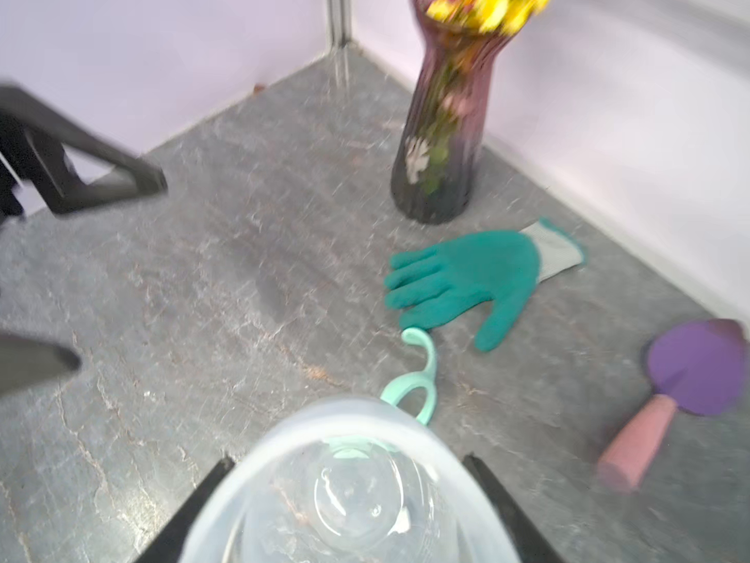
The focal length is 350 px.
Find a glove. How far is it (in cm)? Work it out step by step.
Pixel: (491, 265)
Opposite edges: (403, 313), (568, 267)
Span in pixels = √((568 − 403)² + (313 − 267)²) = 171 px
True span ≈ 19.0 cm
Distance from the camera = focal length × true span / span in pixels = 350 × 19.0 / 171 = 38.9 cm
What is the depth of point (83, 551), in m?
0.29
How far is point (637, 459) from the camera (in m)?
0.27
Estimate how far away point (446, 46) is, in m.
0.27
